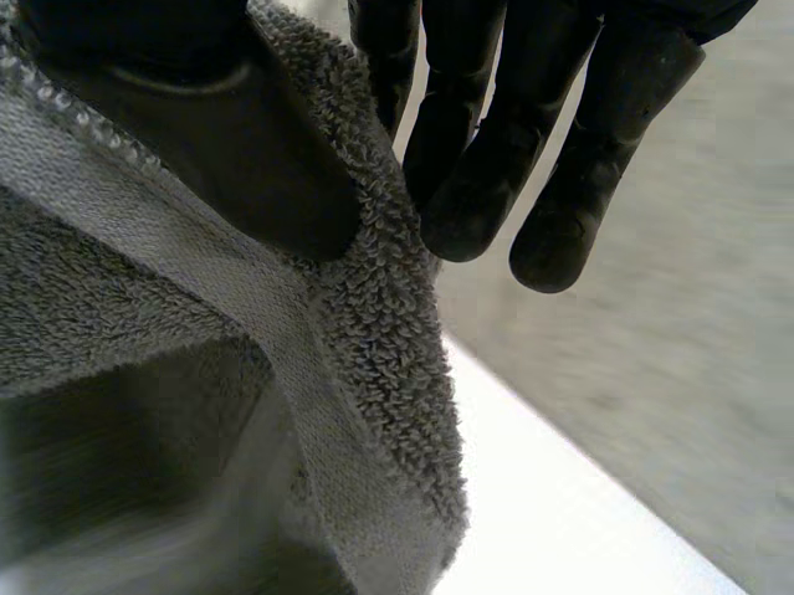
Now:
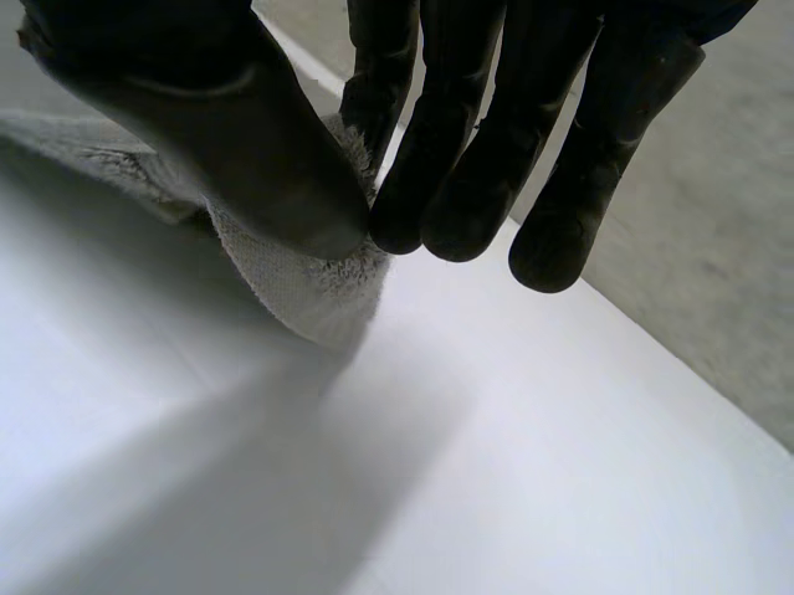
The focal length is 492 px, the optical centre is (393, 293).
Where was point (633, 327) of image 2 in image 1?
[706, 567]
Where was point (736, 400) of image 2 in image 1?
out of view
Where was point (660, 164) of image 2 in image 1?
[710, 384]
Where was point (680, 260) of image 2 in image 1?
[747, 488]
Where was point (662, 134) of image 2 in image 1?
[709, 355]
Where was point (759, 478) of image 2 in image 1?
out of view
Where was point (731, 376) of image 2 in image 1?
out of view
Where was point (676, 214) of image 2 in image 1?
[735, 437]
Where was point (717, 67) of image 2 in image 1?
[756, 296]
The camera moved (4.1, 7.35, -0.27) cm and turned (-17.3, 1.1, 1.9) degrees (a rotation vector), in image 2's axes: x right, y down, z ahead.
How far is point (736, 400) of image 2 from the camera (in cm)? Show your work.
In image 1: out of view, so can't triangulate
Estimated depth ≈ 59.5 cm
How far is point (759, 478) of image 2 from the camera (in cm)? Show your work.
In image 1: out of view, so can't triangulate
Estimated depth ≈ 46.1 cm
